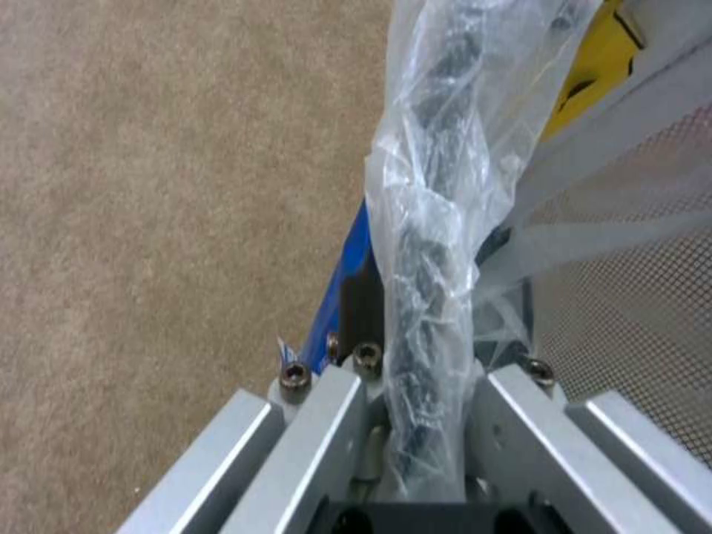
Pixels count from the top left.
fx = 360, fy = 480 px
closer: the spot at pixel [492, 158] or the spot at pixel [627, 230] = the spot at pixel [492, 158]
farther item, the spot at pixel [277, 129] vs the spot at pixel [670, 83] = the spot at pixel [277, 129]
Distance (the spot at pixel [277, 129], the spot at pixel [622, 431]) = 46.0 centimetres
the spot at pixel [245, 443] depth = 7.2 centimetres
